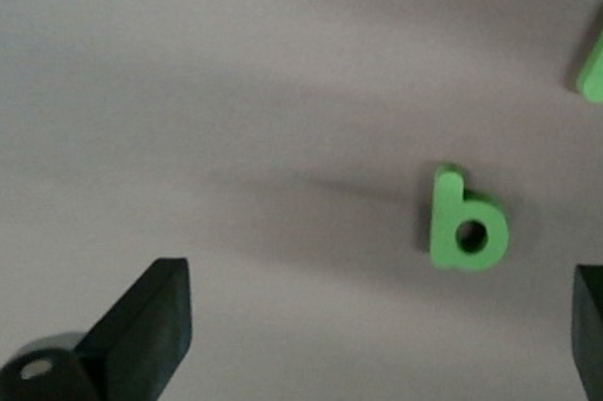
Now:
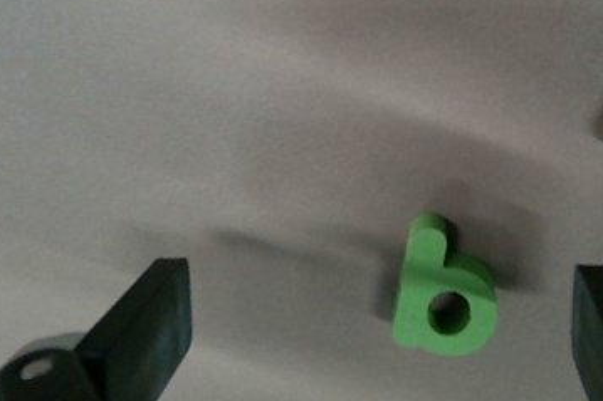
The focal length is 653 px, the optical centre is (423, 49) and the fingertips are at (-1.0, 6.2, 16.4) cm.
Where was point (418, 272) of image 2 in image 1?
[444, 207]
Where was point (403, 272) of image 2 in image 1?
[433, 209]
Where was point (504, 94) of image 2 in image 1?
[492, 65]
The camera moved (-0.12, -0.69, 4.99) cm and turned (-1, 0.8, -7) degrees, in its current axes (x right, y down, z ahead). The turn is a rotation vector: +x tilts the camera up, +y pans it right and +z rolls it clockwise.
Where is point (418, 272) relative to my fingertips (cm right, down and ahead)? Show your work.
Match in image 1: (444, 207)
Lens distortion: small
Without the rotation = (444, 207) rotated by (1, -0.8, 7) degrees = (416, 196)
Shift in y = 196 - 272 = -76 px
Pixels from centre = 196 - 49 = 147 px
Depth = (focal length · move down - pixels from centre · move ahead) / shift = (653 · (-0.69) - 147 · 4.99) / (-76) = (-450.57 - 733.53) / (-76) = -1184.1 / (-76) = 15.6 cm
Right of the camera = (x - centre x) · depth / focal length = (418 - 423) · 15.6 / 653 = -0.1 cm
Down from the camera = (y - centre y) · depth / focal length = (272 - 49) · 15.6 / 653 = 5.3 cm
Offset = (right, down, depth) - fingertips = (-0.1, 5.3, 15.6) - (-1.0, 6.2, 16.4) = (0.9, -0.9, -0.8) cm
Is that point where the fingertips would close? yes
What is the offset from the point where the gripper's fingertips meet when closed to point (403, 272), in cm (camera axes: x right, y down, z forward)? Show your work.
Match in image 1: (433, 209)
Lens distortion: small
Without the rotation = (433, 209) rotated by (1, -0.8, 7) degrees = (405, 196)
Shift in y = 196 - 272 = -76 px
Pixels from centre = 196 - 49 = 147 px
Depth = (focal length · move down - pixels from centre · move ahead) / shift = (653 · (-0.69) - 147 · 4.99) / (-76) = (-450.57 - 733.53) / (-76) = -1184.1 / (-76) = 15.6 cm
Right of the camera = (x - centre x) · depth / focal length = (403 - 423) · 15.6 / 653 = -0.5 cm
Down from the camera = (y - centre y) · depth / focal length = (272 - 49) · 15.6 / 653 = 5.3 cm
Offset = (right, down, depth) - fingertips = (-0.5, 5.3, 15.6) - (-1.0, 6.2, 16.4) = (0.5, -0.9, -0.8) cm
Is that point where the fingertips would close? yes
